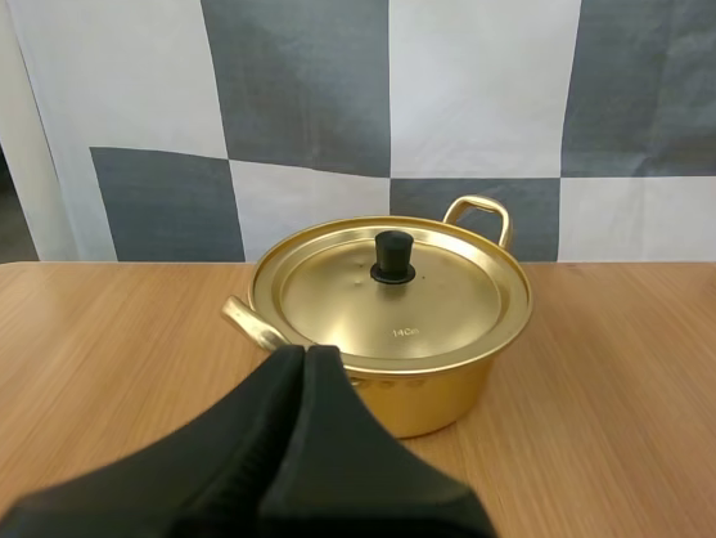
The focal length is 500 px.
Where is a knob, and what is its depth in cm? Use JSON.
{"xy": [391, 255], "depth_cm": 29.3}
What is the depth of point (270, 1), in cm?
40.9
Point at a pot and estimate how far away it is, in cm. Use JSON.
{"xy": [391, 375], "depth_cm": 23.7}
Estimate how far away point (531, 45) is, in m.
0.421
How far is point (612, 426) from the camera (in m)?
0.294
